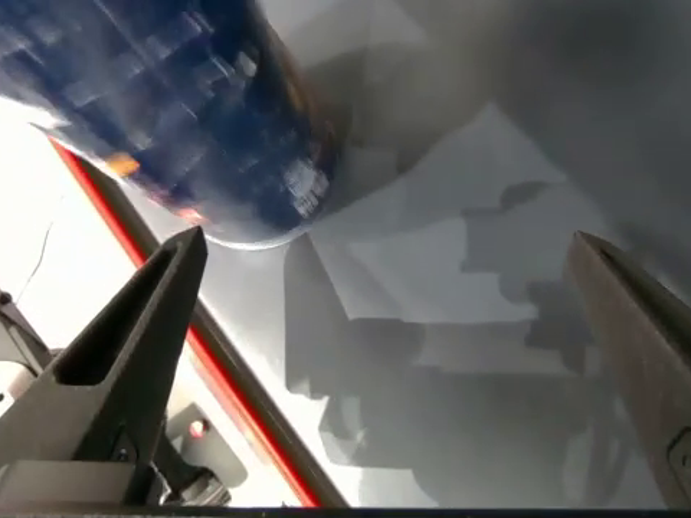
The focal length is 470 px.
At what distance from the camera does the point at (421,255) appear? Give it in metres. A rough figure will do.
0.20 m
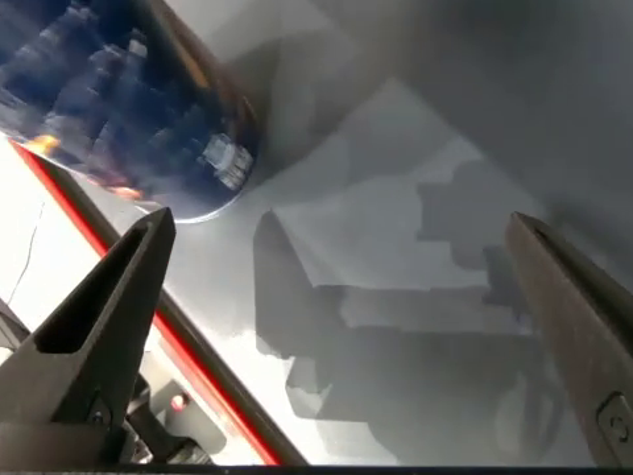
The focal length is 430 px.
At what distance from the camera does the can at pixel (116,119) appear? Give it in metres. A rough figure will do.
0.11 m
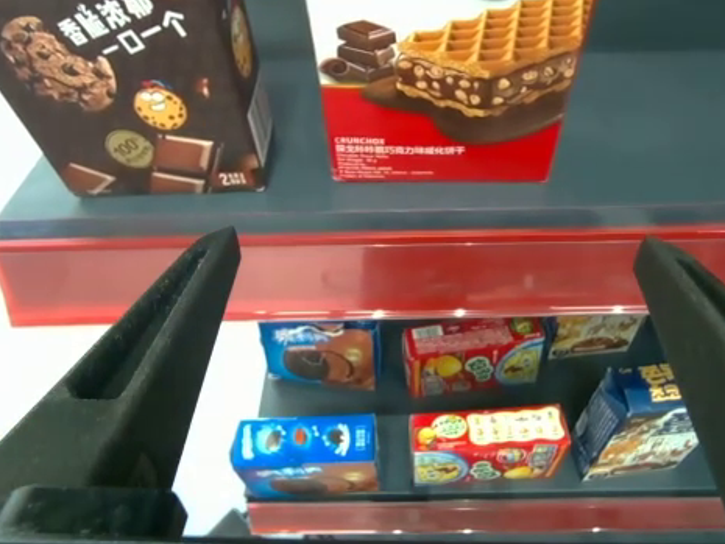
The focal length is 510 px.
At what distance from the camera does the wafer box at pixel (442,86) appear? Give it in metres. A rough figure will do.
0.18 m
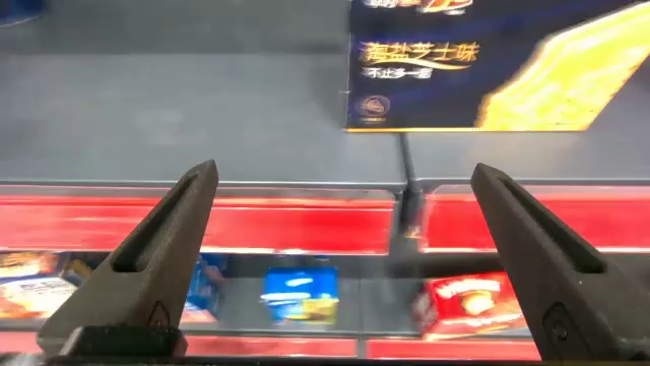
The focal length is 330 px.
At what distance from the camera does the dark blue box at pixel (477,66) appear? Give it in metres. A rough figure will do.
0.19 m
